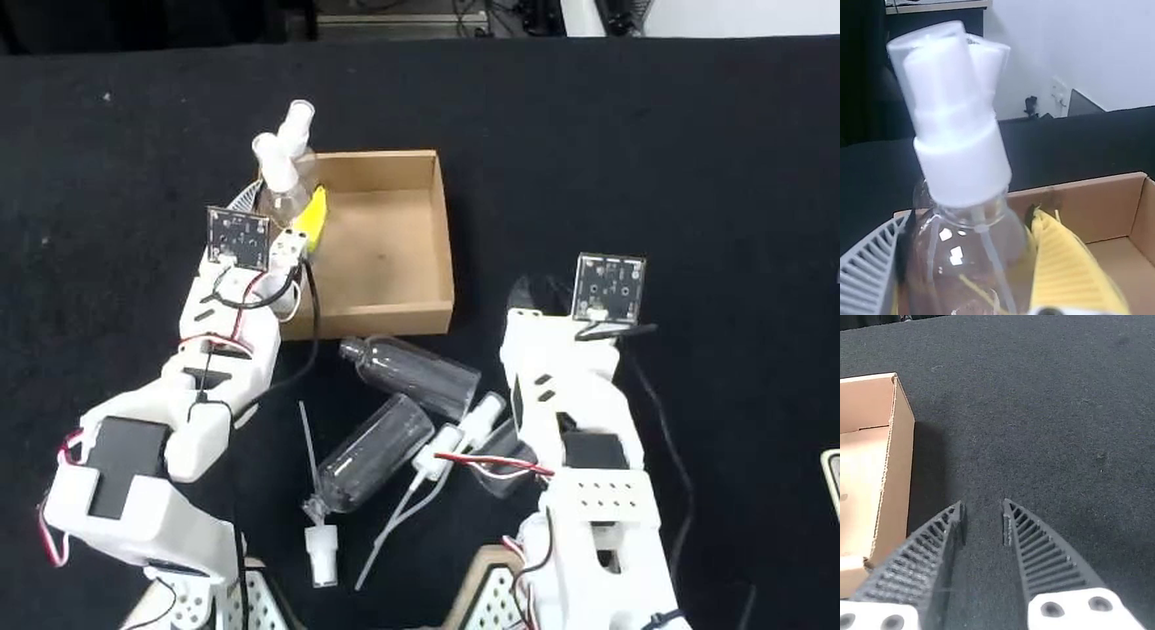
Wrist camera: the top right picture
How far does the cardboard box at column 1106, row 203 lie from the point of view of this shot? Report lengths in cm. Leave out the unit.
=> 23.6
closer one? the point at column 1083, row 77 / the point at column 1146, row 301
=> point at column 1146, row 301
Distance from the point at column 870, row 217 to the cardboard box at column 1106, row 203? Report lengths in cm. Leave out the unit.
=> 17.8
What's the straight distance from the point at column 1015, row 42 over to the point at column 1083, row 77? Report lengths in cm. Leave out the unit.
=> 40.9
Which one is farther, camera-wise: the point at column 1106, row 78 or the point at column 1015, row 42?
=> point at column 1015, row 42
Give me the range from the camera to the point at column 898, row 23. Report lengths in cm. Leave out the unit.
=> 133.0
